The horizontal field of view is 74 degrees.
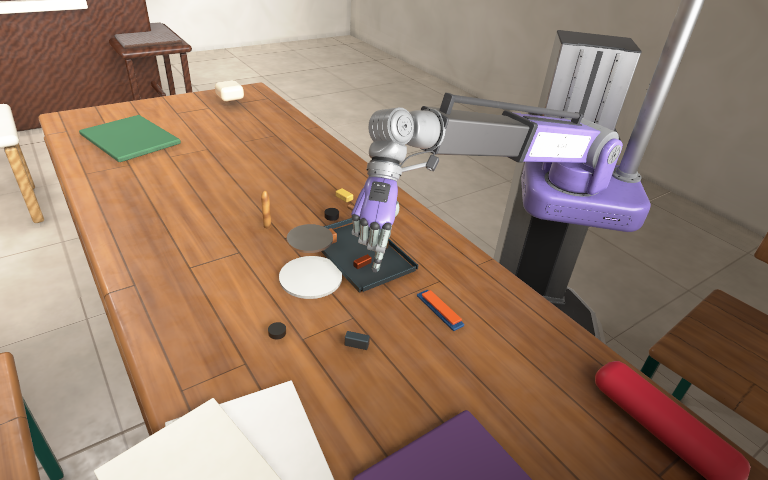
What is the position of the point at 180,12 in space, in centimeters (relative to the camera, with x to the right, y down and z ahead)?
(-185.5, -207.4, 468.8)

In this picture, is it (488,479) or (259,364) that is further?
(259,364)

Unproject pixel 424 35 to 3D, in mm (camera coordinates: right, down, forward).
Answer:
(375, -1894, 4764)

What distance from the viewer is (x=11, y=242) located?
2.420m

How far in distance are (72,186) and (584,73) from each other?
1489 millimetres

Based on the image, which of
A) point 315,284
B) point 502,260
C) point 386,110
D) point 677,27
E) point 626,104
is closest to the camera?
point 386,110

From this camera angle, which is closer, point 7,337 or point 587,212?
point 587,212

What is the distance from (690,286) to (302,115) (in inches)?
78.68

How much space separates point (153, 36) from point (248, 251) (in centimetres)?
277.6

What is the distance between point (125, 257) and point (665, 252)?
2576mm

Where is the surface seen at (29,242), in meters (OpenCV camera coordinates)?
(-1.675, 0.012, 2.429)

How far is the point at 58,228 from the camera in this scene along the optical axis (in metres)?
2.532

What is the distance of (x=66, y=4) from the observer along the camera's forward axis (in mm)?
3091

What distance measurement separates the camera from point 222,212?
138.7 cm

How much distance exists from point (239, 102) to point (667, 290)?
2117 millimetres

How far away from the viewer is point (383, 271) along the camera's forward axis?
122.3 centimetres

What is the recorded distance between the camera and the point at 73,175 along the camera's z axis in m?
1.491

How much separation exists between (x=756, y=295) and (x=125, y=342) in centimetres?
272.1

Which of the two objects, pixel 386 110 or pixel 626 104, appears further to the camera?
pixel 626 104

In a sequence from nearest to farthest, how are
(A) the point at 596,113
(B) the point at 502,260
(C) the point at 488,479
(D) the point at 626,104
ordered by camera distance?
(C) the point at 488,479 < (A) the point at 596,113 < (B) the point at 502,260 < (D) the point at 626,104

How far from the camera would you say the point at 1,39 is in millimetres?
3033

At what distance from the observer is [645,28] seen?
3106mm

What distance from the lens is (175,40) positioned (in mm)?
3333
